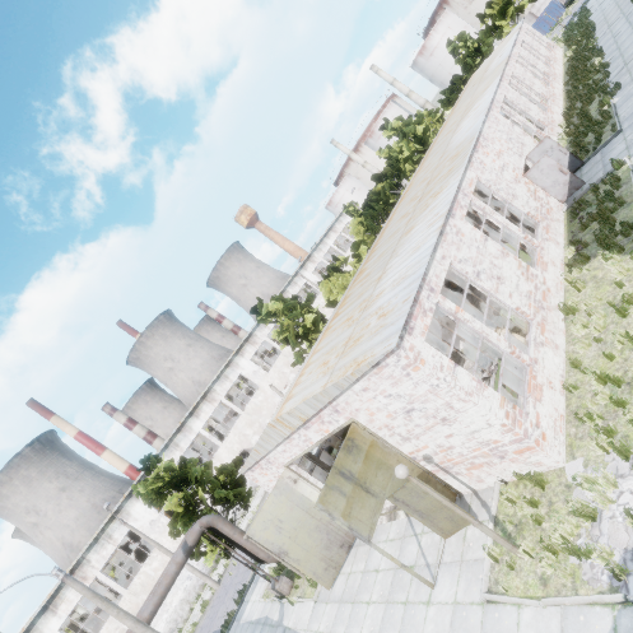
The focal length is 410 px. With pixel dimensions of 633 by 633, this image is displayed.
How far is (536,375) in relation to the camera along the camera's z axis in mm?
11351

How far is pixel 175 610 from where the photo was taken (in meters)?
31.7

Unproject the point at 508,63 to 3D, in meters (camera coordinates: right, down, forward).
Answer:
(13.51, -17.90, 29.67)

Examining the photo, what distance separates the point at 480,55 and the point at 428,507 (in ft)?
259

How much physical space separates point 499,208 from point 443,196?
10.3 m

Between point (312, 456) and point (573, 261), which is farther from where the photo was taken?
point (312, 456)

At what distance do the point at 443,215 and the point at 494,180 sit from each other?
17.6 feet

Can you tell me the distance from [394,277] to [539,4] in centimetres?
7074

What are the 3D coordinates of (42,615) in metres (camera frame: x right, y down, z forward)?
(-19.74, 21.55, 28.20)

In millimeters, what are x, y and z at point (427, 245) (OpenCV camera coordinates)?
(3421, -2220, 12903)

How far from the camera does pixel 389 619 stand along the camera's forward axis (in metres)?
11.8

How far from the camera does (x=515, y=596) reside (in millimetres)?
8911

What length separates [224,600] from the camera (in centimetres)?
2669

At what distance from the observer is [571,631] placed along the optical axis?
755 cm

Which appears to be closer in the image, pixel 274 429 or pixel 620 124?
pixel 274 429

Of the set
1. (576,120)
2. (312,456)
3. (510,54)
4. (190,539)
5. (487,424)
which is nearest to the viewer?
(487,424)

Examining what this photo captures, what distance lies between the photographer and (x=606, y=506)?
8128 millimetres

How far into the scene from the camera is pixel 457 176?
52.9 feet

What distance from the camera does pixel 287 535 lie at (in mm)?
15625

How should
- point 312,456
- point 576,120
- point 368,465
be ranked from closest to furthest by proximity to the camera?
point 368,465
point 312,456
point 576,120

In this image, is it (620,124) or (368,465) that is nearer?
(368,465)

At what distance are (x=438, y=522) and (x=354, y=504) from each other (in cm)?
243

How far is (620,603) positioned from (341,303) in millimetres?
12643
